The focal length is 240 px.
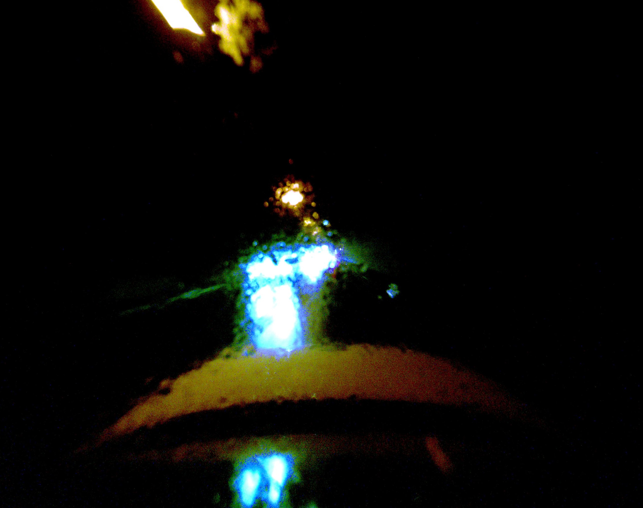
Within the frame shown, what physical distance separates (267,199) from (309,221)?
1002cm

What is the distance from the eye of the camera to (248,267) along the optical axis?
19415 millimetres

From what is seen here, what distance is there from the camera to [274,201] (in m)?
15.5

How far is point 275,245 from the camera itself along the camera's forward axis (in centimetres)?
1533

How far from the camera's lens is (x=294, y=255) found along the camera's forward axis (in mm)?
15399

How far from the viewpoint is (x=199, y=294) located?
936 centimetres

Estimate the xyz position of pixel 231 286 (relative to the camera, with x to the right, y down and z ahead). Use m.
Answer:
(-4.87, 1.72, 12.43)

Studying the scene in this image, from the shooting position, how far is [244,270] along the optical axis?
19.0 meters

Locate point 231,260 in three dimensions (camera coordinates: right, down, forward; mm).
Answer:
(-6503, 528, 16495)

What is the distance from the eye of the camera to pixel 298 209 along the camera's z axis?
61.9 feet

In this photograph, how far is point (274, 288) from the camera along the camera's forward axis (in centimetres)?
1508

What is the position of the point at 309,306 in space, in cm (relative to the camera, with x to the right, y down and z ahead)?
(-48, 155, 703)

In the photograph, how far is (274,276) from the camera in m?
15.1

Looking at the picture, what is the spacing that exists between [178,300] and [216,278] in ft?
19.0
